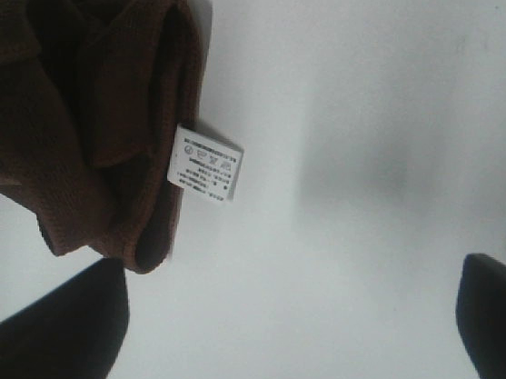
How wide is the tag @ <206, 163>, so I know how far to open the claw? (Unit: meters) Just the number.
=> 0.030
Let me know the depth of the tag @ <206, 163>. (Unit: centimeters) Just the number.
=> 18.8
